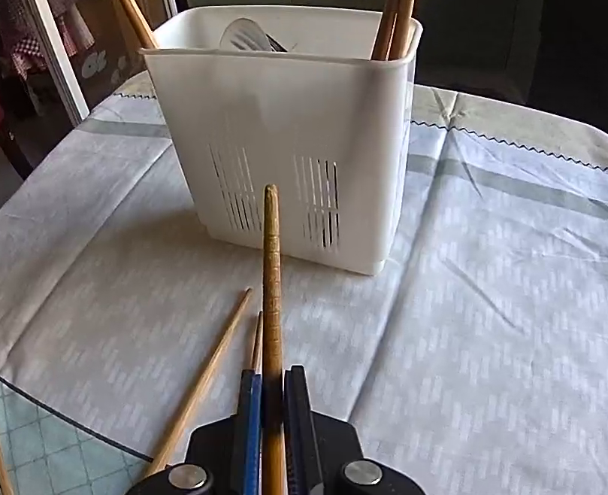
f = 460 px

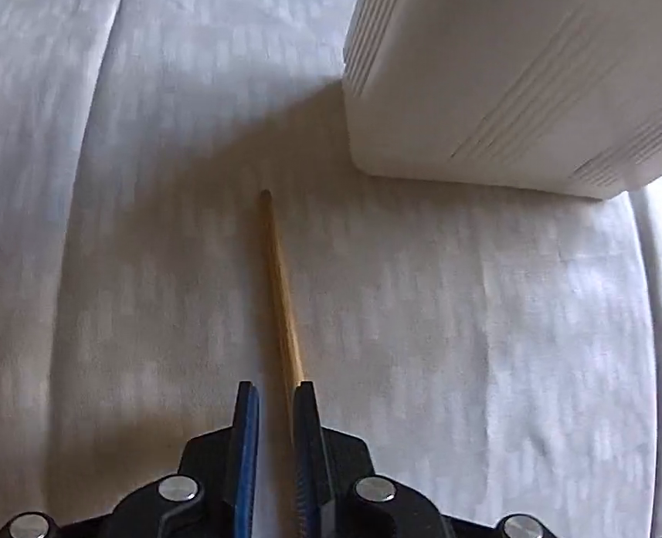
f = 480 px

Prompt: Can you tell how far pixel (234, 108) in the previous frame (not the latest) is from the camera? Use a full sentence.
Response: Pixel (234, 108) in the previous frame (not the latest) lies at roughly 23.1 cm from the camera.

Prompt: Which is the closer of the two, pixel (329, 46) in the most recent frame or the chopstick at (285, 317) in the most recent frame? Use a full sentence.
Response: Of the two, pixel (329, 46) in the most recent frame and the chopstick at (285, 317) in the most recent frame, the one nearest the camera is the chopstick at (285, 317) in the most recent frame.

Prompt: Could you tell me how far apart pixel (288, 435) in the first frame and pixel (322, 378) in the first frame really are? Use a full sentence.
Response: Going straight from pixel (288, 435) in the first frame to pixel (322, 378) in the first frame covers 17.4 cm.

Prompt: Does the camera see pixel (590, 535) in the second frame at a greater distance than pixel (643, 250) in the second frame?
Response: no

